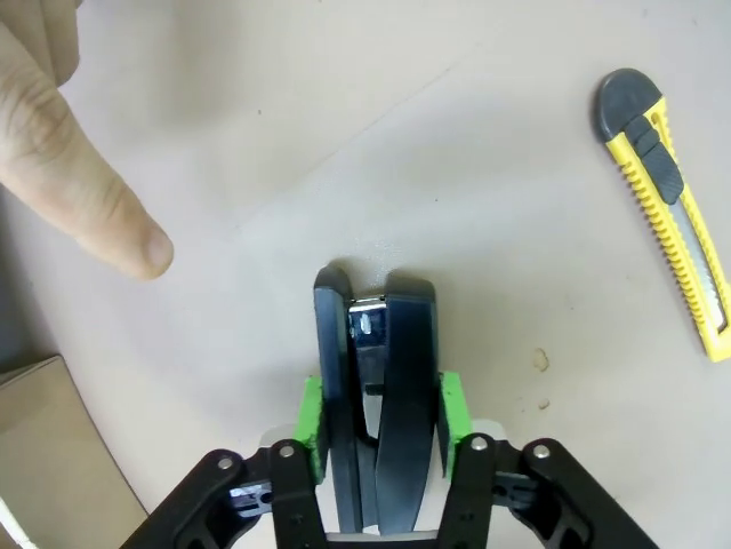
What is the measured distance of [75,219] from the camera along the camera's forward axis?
7.9 cm

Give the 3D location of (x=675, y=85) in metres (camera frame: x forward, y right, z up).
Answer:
(0.129, 0.134, 0.086)

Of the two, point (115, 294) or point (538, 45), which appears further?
point (115, 294)

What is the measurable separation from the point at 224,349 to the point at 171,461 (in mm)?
83

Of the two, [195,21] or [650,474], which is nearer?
[195,21]

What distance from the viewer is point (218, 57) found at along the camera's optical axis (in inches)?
5.73

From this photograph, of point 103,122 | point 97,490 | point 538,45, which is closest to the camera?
point 538,45

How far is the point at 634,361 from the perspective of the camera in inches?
6.26

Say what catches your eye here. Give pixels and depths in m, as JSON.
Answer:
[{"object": "small black stapler", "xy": [394, 332], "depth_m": 0.139}, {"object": "yellow-and-black utility knife", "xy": [668, 206], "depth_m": 0.135}]

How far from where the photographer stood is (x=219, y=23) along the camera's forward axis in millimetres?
142

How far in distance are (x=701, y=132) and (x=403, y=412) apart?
6.96 inches

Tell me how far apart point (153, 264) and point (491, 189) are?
0.119 metres

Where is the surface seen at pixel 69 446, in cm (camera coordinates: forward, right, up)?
(17.4, -16.3, -8.9)

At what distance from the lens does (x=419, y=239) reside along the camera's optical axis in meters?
0.156

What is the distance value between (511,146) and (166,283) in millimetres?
155

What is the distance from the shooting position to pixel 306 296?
0.543 ft

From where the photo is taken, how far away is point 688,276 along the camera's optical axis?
141mm

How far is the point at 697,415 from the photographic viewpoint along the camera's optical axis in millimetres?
161
